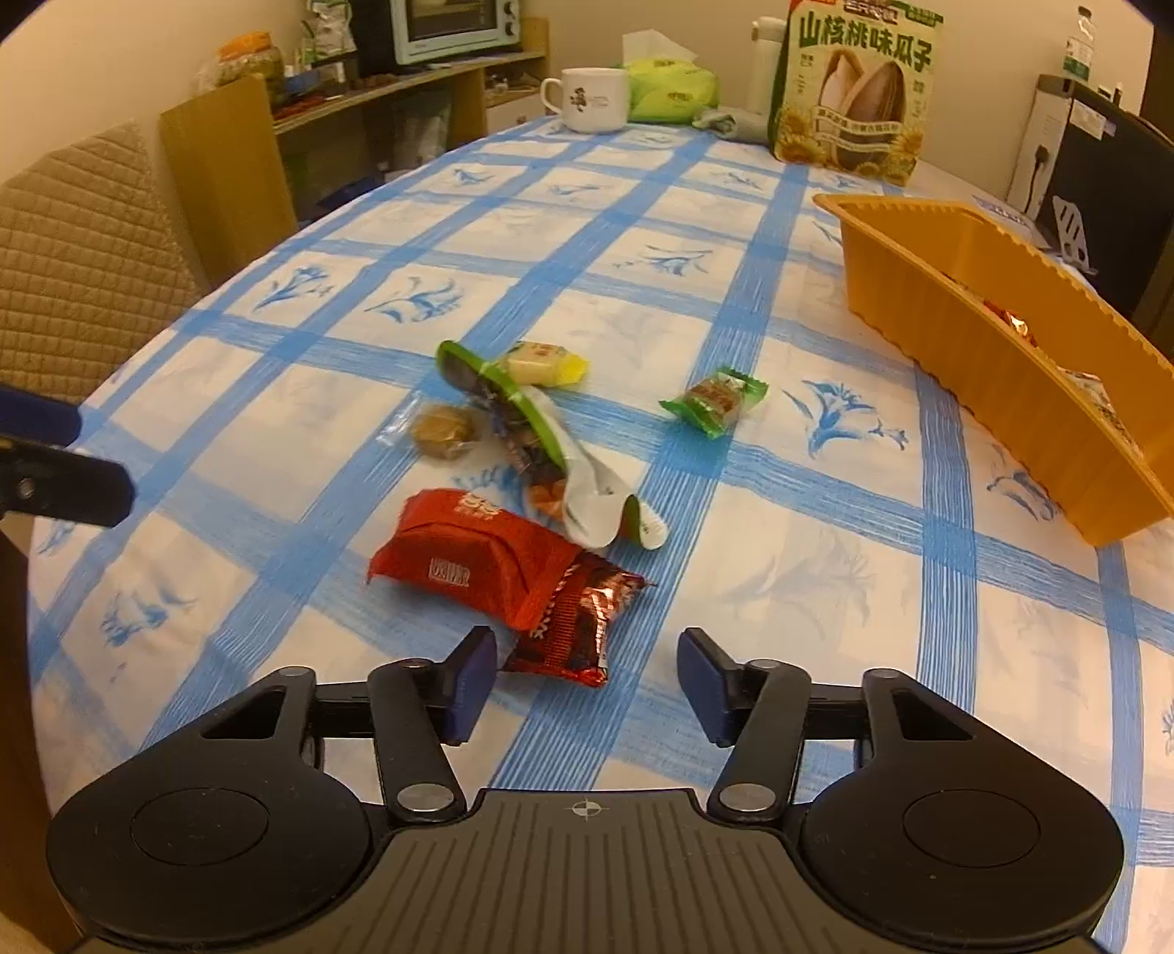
**Question:** Does the white mug @ x=593, y=94 lie farther from the camera than the red snack packet @ x=454, y=544, or closer to it?
**Answer:** Farther.

**Question:** Is the measured width of the red snack packet @ x=454, y=544 below 2 inches?
**Answer:** Yes.

**Question:** Using the red snack packet @ x=454, y=544 as the origin, is the white mug @ x=593, y=94 up or down along the image's vertical axis?
**Answer:** Up.

